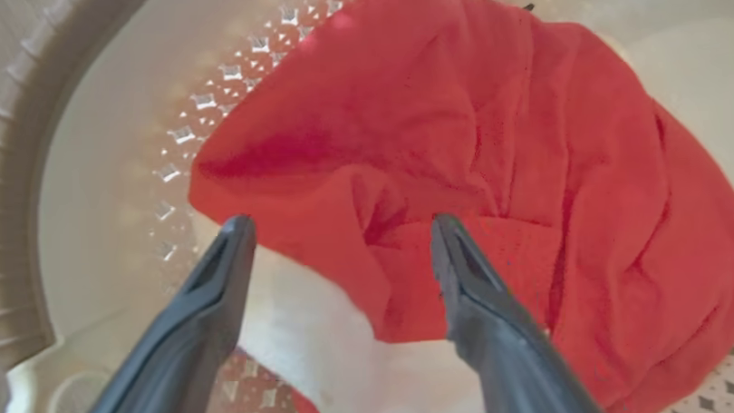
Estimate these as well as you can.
Query: the depth at the point at column 732, row 394 (centimetres)? Say it as you would aloud.
Result: eighteen centimetres
Query: The point at column 657, row 319 closer than the point at column 112, row 331?
Result: nope
Query: Does the camera see the point at column 93, row 146 from a shorter distance than the point at column 22, row 73?
Result: nope
Query: From the camera's point of view, which is nearer: the point at column 656, row 288 or the point at column 205, row 141?
Result: the point at column 205, row 141
